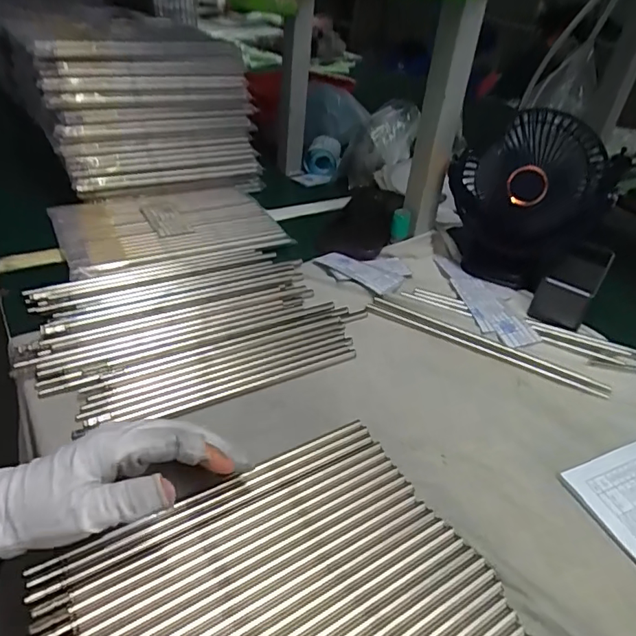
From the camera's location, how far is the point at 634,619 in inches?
11.93

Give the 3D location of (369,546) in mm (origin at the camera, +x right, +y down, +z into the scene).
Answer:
(33, 144, 324)

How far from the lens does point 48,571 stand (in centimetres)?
29.2

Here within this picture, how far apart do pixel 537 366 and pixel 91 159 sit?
59.6cm

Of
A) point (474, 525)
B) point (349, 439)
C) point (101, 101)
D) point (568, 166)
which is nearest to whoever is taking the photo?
point (474, 525)

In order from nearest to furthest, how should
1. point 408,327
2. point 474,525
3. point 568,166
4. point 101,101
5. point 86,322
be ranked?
1. point 474,525
2. point 86,322
3. point 408,327
4. point 568,166
5. point 101,101

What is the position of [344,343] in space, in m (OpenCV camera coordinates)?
(0.025, 0.024, 0.490)

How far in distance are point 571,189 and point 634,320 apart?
0.191 meters

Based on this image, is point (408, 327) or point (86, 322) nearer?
point (86, 322)

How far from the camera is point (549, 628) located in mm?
293

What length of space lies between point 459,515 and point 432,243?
0.385 metres

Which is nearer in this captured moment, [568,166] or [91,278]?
[91,278]

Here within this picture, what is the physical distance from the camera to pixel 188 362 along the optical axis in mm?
447

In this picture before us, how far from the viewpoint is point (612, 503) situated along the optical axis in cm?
36.5

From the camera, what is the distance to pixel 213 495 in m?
0.341

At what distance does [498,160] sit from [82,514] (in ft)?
1.727

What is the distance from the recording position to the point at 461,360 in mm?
487

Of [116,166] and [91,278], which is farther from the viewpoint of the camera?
[116,166]

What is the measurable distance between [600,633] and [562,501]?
0.090 meters

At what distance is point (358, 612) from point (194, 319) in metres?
0.290

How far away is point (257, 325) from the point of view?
1.615ft

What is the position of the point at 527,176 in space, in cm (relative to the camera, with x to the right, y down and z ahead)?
(22.1, -14.9, 54.3)

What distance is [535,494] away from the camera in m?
0.371
